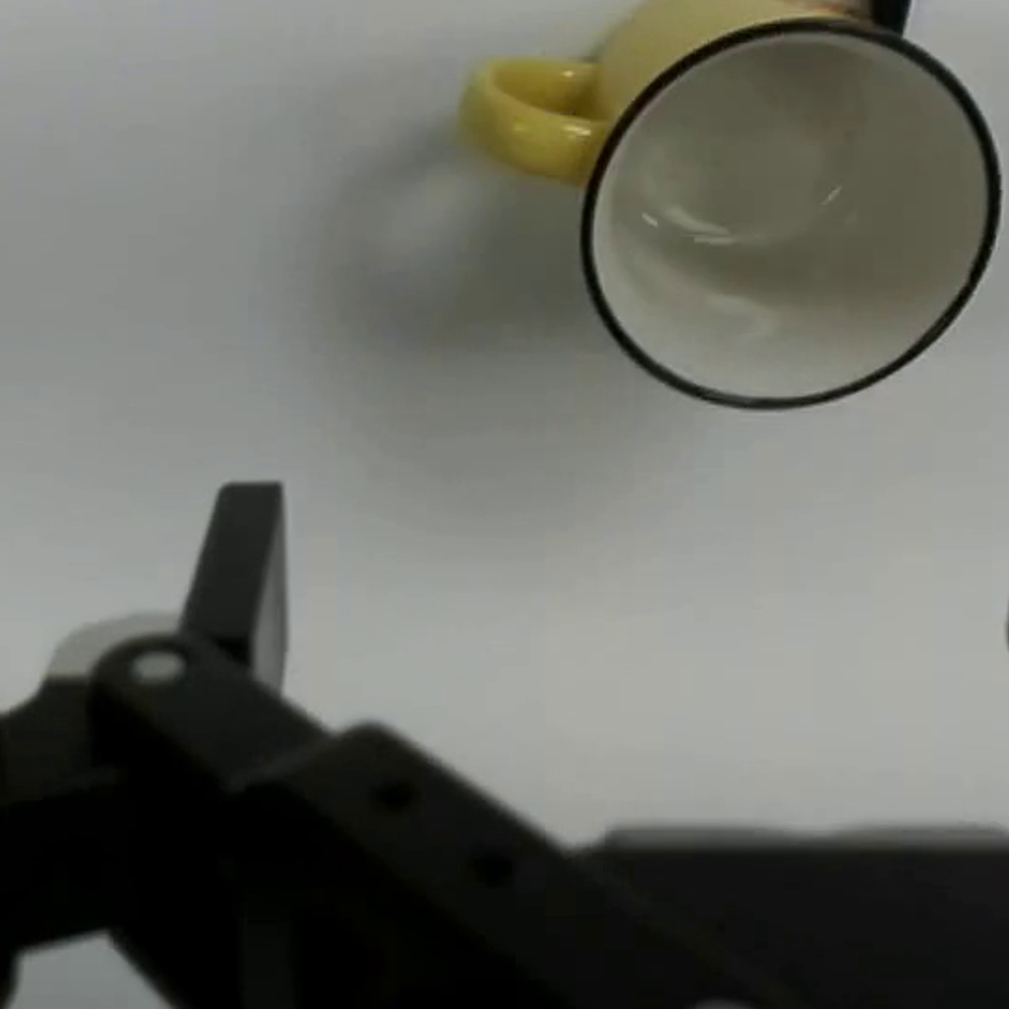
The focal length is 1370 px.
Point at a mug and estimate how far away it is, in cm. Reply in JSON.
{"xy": [764, 133], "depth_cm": 38.7}
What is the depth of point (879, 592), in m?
0.482
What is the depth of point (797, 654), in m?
0.498
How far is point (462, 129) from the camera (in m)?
0.405
